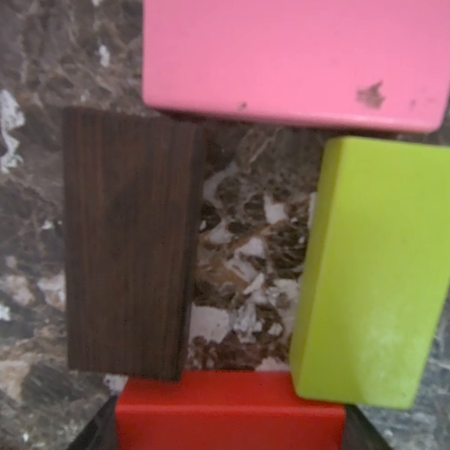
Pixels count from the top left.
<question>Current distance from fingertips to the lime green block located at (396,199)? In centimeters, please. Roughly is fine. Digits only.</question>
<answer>7</answer>
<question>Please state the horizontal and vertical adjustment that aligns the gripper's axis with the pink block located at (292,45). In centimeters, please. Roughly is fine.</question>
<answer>1 to the right, then 9 up</answer>
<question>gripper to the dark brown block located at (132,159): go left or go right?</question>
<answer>left</answer>
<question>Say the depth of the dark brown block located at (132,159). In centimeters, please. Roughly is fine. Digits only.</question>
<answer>6</answer>
